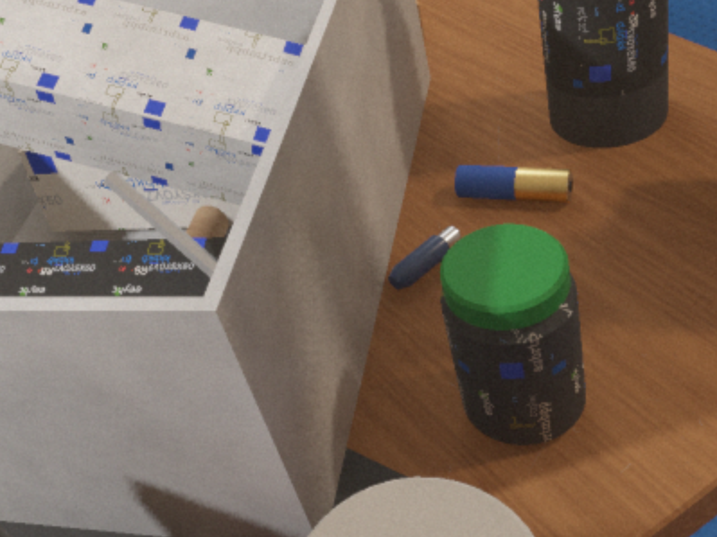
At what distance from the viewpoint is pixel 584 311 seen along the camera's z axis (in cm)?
53.4

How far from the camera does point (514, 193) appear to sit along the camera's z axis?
0.60m

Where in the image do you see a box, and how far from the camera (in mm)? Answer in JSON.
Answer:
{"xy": [124, 87], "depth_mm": 498}

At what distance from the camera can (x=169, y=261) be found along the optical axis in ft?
1.53

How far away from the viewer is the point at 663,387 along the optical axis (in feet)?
1.60

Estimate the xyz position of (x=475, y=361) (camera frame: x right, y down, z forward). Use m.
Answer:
(0.053, 0.042, 0.441)

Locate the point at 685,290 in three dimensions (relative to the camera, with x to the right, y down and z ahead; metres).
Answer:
(0.176, 0.011, 0.531)

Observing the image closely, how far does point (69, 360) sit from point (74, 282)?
9.7 cm

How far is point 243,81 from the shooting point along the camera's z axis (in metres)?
0.51

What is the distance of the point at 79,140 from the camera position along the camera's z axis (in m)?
0.53

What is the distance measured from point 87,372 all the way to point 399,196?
29.0 cm

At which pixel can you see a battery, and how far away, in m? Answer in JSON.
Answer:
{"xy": [514, 184], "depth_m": 0.597}

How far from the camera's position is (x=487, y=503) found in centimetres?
30.2

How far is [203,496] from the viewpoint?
0.44m
